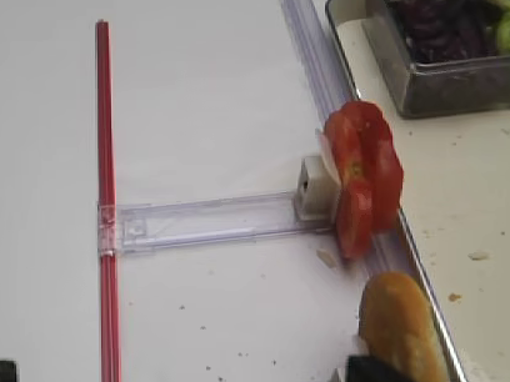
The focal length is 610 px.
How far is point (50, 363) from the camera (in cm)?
35.8
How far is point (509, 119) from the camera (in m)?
0.439
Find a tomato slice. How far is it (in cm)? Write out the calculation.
Position in the image: (355, 214)
Edges: (353, 179), (353, 257)
Apparent size = 257 - 179 = 78 px
Physical size ~ 4.5 cm
Depth = focal length * physical size / apparent size = 610 * 4.5 / 78 = 35.2 cm
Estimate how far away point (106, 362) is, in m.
0.356
